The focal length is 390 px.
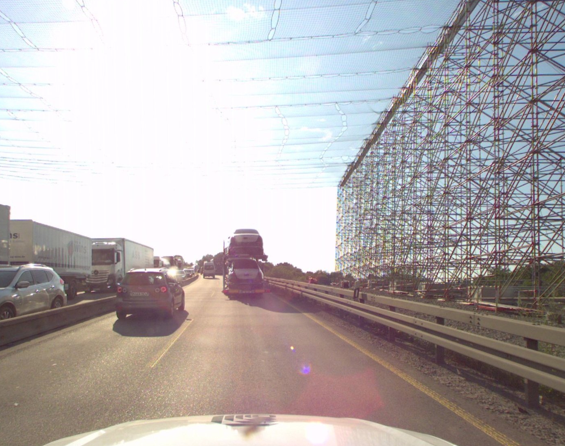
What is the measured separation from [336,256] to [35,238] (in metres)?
52.5

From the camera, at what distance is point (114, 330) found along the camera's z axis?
9.11m

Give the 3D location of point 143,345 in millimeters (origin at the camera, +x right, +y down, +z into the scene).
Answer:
(-2813, 2430, 7495)

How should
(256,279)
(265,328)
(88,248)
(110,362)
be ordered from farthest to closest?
(88,248) → (256,279) → (265,328) → (110,362)

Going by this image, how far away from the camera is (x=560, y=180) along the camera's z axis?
2163cm

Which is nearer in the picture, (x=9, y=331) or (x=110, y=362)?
(x=110, y=362)

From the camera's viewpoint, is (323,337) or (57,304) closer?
(323,337)

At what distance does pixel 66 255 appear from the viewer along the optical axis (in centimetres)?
1920

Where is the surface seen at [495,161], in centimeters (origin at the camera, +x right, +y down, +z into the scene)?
(934, -259, 1918)

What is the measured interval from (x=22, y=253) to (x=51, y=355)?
11.5m

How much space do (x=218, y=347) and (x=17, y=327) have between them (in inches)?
179

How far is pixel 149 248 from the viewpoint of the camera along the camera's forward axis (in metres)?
39.7

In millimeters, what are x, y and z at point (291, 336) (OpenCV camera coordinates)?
(162, 2523, 8709)

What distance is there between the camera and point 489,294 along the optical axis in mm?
21164

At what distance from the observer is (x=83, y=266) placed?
21.6m

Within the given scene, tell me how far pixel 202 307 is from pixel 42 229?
27.1ft

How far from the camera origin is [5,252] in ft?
44.5

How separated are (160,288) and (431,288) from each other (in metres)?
22.8

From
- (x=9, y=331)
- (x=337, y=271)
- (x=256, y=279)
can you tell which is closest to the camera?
(x=9, y=331)

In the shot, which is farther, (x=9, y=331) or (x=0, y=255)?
(x=0, y=255)

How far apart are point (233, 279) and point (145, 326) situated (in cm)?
987

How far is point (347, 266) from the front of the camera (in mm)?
54013

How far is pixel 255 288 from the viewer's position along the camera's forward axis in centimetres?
2387
